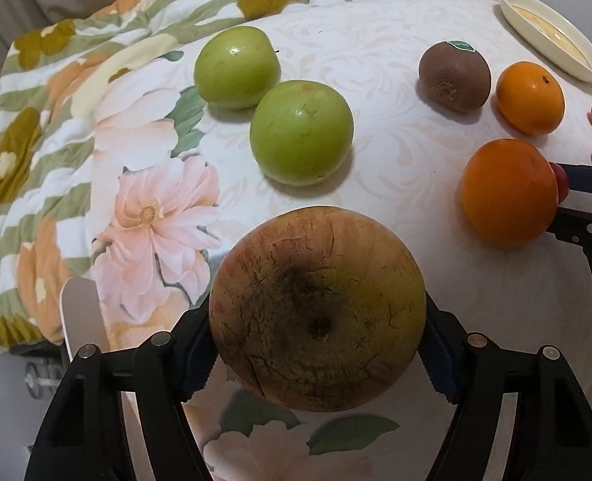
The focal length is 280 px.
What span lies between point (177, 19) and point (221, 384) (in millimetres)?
786

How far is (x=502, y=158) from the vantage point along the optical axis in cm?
10.1

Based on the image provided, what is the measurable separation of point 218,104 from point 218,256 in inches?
3.52

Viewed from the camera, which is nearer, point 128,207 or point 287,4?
point 128,207

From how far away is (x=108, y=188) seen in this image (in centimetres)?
15.8

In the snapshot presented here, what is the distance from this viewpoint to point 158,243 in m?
0.144

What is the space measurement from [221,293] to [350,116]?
0.100 meters

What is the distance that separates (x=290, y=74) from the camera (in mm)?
174

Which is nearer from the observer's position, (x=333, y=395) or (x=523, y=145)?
(x=333, y=395)

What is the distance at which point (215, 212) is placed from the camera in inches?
5.79

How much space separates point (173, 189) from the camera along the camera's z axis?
6.04 inches

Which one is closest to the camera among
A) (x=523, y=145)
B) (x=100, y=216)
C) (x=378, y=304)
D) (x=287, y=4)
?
(x=378, y=304)

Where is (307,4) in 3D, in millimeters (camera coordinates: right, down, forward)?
(11, -438, 384)

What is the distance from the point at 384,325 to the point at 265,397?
0.138 feet

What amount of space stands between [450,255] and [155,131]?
0.203 m

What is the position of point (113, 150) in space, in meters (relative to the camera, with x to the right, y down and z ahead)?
(-0.138, -0.062, 0.167)

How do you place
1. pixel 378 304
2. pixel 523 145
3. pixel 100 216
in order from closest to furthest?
pixel 378 304 < pixel 523 145 < pixel 100 216

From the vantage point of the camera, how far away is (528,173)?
93 millimetres

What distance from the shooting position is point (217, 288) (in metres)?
0.078

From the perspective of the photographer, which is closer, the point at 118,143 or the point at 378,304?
the point at 378,304

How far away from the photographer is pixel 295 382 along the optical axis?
7.0 cm

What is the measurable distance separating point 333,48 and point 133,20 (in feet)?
2.412

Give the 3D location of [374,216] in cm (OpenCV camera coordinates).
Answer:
(4.0, -1.2, 13.9)
